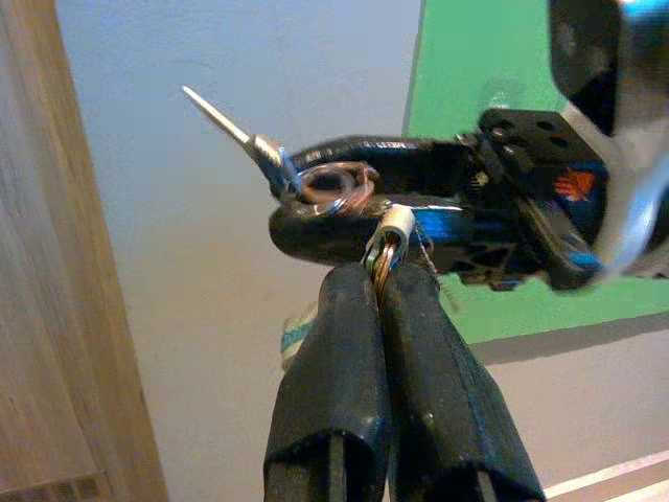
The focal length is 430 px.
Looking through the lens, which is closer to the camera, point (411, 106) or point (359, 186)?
point (359, 186)

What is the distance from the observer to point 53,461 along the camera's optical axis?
703 millimetres

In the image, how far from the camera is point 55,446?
27.14 inches

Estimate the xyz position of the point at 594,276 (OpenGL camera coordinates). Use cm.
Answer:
(6.8, -0.7, -11.3)

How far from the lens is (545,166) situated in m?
0.128

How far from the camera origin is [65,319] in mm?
597

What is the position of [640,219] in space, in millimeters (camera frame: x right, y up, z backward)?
(93, 10, -131)

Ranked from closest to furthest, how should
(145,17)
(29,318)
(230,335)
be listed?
(145,17) → (230,335) → (29,318)

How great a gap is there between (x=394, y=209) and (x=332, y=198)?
3.2 centimetres

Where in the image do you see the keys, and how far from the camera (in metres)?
[335,190], 0.133 metres

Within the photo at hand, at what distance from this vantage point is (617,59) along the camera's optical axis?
10.3 cm

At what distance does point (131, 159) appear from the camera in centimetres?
36.6

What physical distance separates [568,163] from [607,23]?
40mm

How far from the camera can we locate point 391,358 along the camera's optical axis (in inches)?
2.82

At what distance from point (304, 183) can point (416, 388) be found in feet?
0.277

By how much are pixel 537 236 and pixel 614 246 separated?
0.035m

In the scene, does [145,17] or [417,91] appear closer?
[145,17]

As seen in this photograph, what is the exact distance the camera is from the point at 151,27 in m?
0.324
